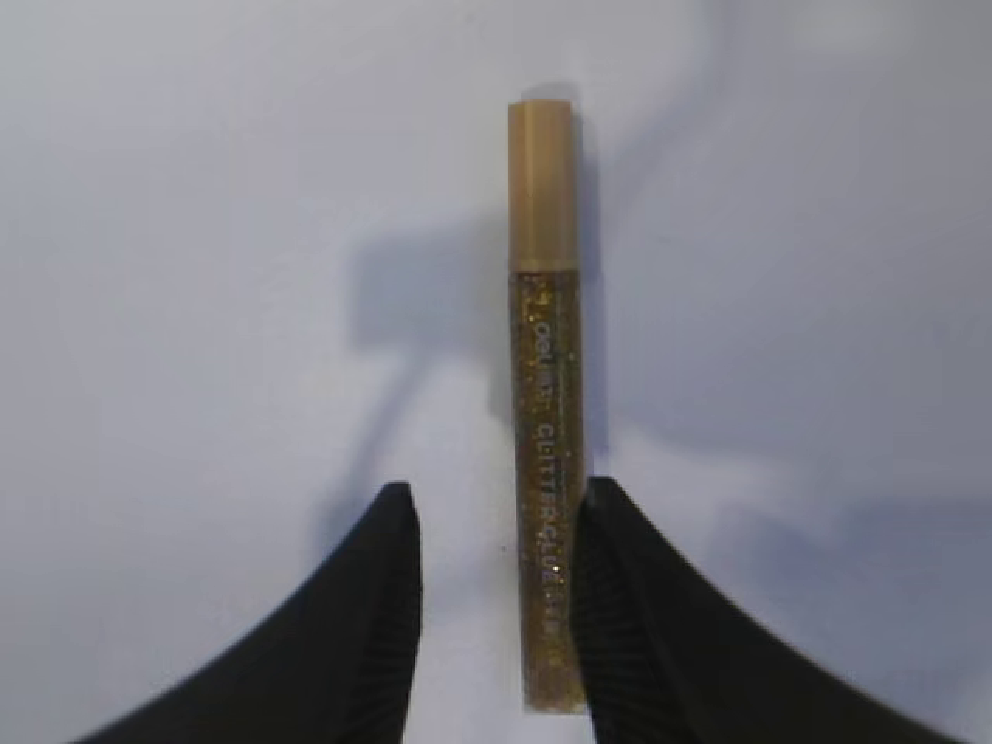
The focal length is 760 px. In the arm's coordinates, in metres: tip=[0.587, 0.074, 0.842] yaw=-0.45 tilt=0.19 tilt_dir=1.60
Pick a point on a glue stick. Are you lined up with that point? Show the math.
Glue stick: pixel (541, 448)
Going straight down, the gripper lands at: (504, 416)
Offset right in the image ≈ 0.008 m
Offset up in the image ≈ -0.005 m
Image right, in the arm's axes = (cos(yaw), sin(yaw)) = (cos(-0.45), sin(-0.45)) = (0.900, -0.435)
Image up, in the arm's axes = (-sin(yaw), cos(yaw)) = (0.435, 0.900)
Move = offset right * image right + offset up * image up = 0.008 * (0.900, -0.435) + (-0.005) * (0.435, 0.900) = (0.005, -0.008) m
New position = tip + move = (0.587, 0.074) + (0.005, -0.008) = (0.592, 0.066) m
Distance to move = sqrt(0.005^2 + (-0.008)^2) = 0.009 m
Lined up (within 0.02 m)? 0.009 < 0.02, so yes
